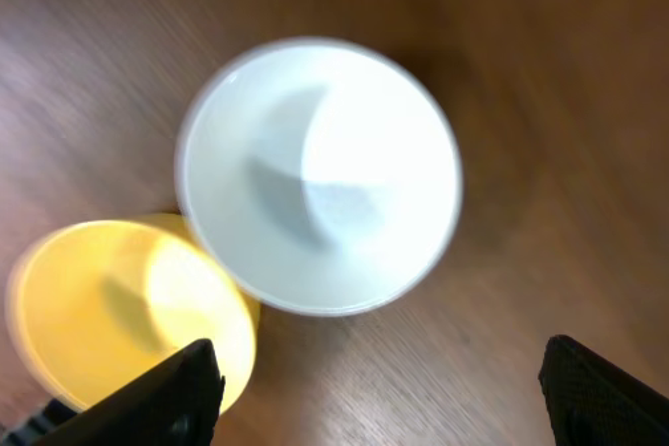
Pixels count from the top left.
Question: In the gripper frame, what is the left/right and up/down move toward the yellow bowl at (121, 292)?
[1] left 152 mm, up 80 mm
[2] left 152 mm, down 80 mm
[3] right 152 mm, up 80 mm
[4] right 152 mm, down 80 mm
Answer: 2

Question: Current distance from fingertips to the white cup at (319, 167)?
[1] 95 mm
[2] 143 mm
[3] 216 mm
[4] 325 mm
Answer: 2

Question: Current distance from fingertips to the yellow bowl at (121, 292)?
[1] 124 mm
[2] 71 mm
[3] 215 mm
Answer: 3

